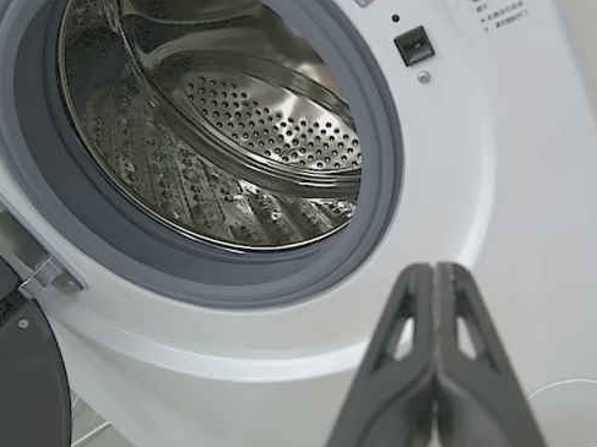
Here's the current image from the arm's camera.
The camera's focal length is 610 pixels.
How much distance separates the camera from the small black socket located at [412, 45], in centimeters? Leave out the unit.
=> 41.9
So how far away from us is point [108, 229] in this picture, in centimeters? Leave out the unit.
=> 62.0
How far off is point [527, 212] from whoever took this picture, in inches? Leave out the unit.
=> 17.4
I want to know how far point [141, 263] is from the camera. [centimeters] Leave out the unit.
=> 61.6
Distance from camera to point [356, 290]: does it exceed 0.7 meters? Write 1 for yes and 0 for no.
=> 0
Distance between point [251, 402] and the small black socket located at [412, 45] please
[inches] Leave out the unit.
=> 16.3
